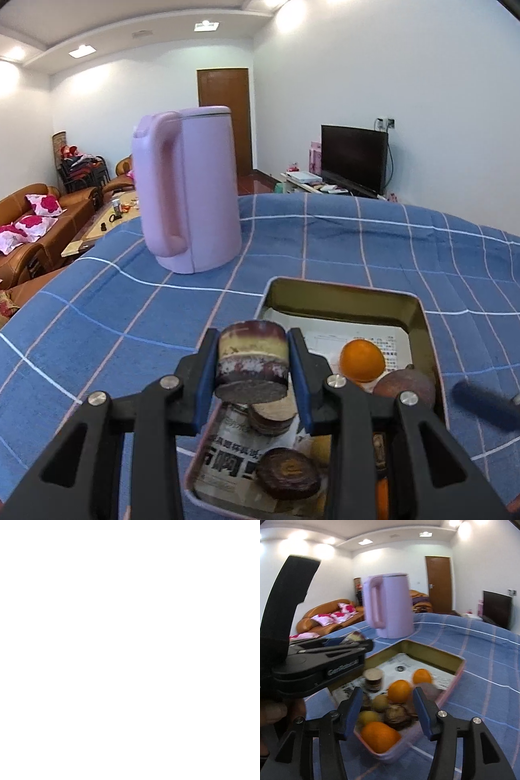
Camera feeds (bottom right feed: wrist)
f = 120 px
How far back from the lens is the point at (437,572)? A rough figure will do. The depth is 332 cm.
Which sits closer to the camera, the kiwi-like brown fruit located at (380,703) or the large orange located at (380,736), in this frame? It looks like the large orange is nearer.
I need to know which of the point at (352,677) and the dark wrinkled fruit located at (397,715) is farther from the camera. The point at (352,677) is farther.
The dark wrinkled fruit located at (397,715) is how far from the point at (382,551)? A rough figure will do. Close to 477 cm.
